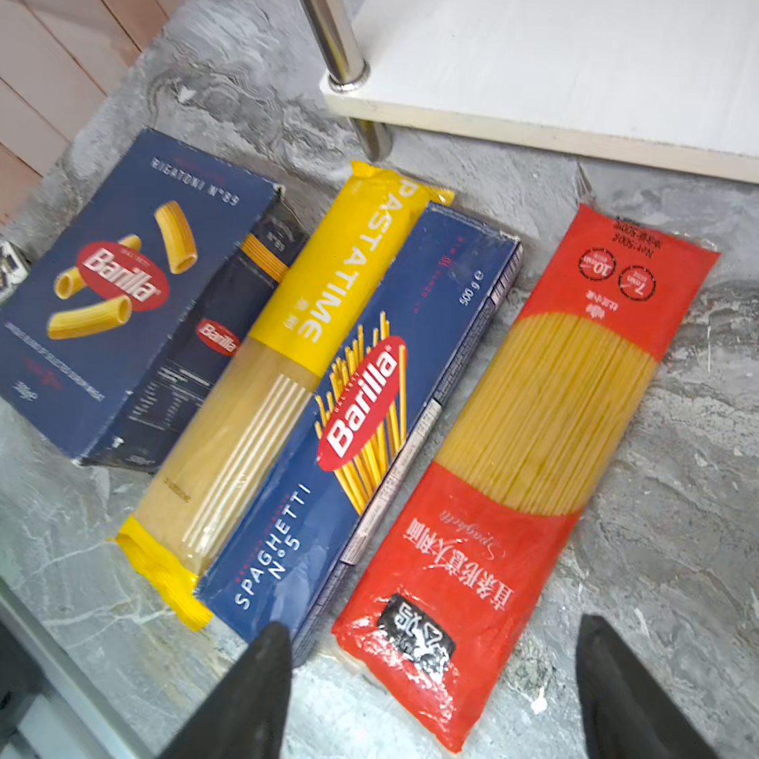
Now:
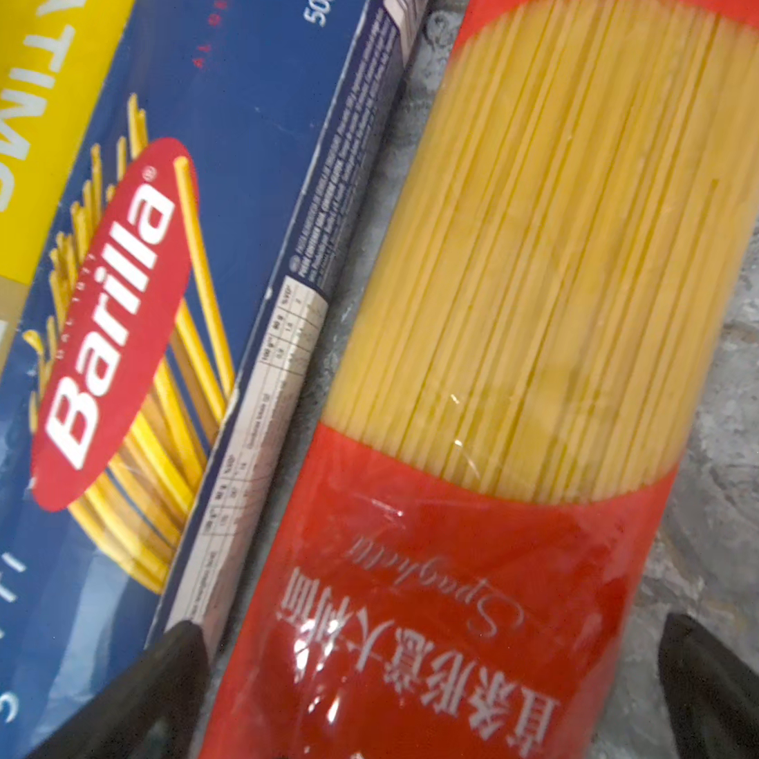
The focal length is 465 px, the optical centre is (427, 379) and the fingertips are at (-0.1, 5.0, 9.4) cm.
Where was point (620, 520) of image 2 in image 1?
[550, 525]
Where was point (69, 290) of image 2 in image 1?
[343, 384]
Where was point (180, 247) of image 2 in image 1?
[396, 380]
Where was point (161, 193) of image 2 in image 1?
[391, 357]
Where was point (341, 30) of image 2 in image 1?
[473, 307]
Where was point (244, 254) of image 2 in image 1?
[418, 386]
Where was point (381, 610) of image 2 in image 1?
[448, 541]
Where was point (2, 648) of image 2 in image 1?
[294, 521]
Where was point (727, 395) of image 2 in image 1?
[613, 491]
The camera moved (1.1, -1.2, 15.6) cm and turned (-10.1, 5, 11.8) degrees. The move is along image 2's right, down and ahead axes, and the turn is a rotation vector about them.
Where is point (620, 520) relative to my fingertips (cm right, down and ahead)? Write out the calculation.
Same point in image 1: (550, 525)
Lens distortion: small, but non-square pixels can throw off triangulation
Depth ≈ 9.6 cm
Right of the camera ≈ 4.0 cm
Down from the camera ≈ 2.7 cm
From the fingertips = (right, down, depth) - fingertips = (4.0, 2.7, 9.6) - (-0.1, 5.0, 9.4) = (4.1, -2.3, 0.2) cm
Would the fingertips close on that exact spot? no
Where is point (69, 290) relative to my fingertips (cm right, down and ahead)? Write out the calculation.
Same point in image 1: (343, 384)
Lens distortion: small
Without the rotation = (343, 384) rotated by (10.1, -5, -11.8) degrees = (294, 323)
Disparity in x = 294 - 69 = 225 px
Pixels from centre = 294 - 427 = -133 px
Depth = (focal length * move right - pixels from centre * move ahead) / disparity = (465 * 1.1 - (-133) * 15.6) / 225 = (511.5 - (-2074.8)) / 225 = 2586.3 / 225 = 11.5 cm
Right of the camera = (x - centre x) * depth / focal length = (69 - 427) * 11.5 / 465 = -8.9 cm
Down from the camera = (y - centre y) * depth / focal length = (290 - 379) * 11.5 / 465 = -2.2 cm
From the fingertips = (right, down, depth) - fingertips = (-8.9, -2.2, 11.5) - (-0.1, 5.0, 9.4) = (-8.8, -7.2, 2.1) cm
Would the fingertips close on that exact spot? no
